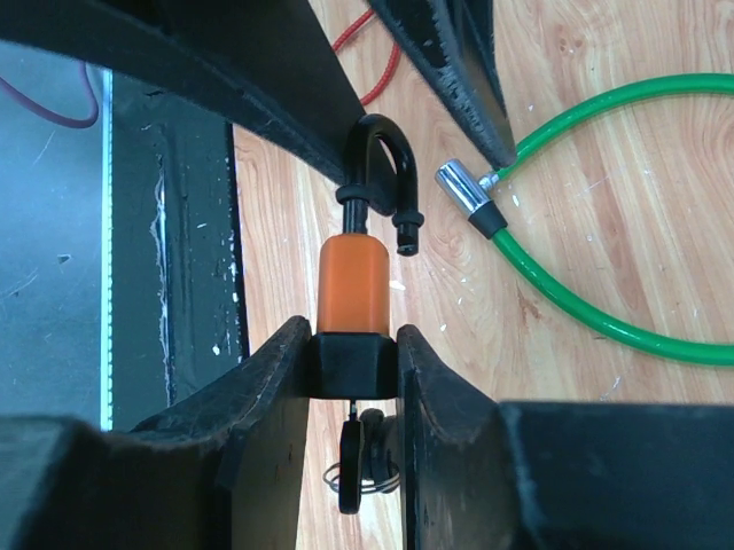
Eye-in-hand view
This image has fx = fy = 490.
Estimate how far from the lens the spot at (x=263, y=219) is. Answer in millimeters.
Around 393 millimeters
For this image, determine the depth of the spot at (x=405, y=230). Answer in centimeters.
Around 15.0 centimeters
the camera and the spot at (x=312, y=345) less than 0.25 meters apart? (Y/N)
Y
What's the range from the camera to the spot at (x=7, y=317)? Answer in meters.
Around 0.448 meters
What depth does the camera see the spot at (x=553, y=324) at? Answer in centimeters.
Around 31.2 centimeters
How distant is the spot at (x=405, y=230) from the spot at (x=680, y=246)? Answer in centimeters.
Around 23.6 centimeters
